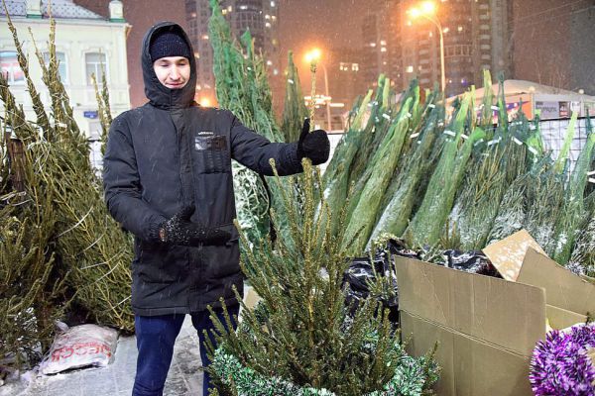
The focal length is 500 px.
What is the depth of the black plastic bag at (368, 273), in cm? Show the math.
Opposite edges: (393, 238), (393, 325)
True span ≈ 39.8 cm
Apparent span = 325 - 238 = 87 px
Distance = focal length · true span / apparent span = 500 · 39.8 / 87 = 228.7 cm
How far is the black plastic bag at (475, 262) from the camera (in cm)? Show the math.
Opposite edges: (443, 262), (499, 273)
True span ≈ 25.6 cm
Apparent span = √((499 - 443)² + (273 - 262)²) = 57 px
Distance = focal length · true span / apparent span = 500 · 25.6 / 57 = 224.6 cm
